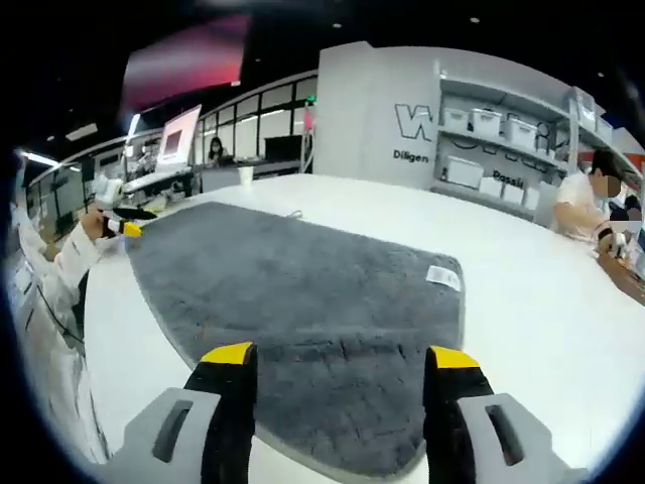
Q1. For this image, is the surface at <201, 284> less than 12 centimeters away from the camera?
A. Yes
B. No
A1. B.

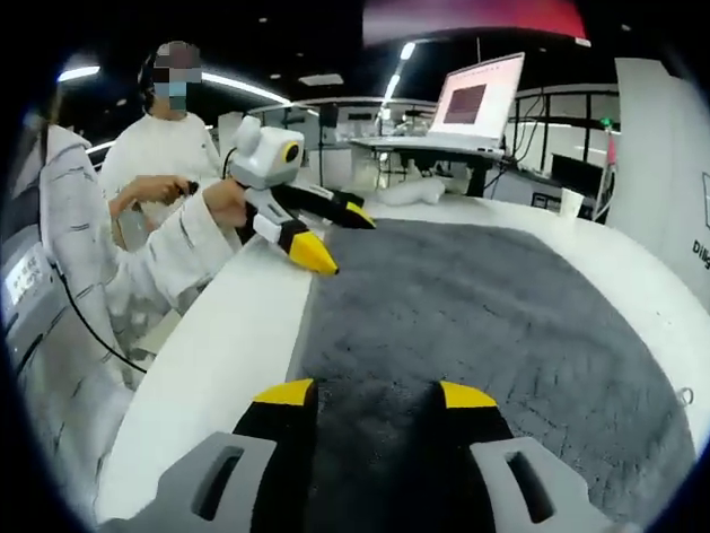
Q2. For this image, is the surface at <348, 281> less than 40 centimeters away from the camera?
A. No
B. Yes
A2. B.

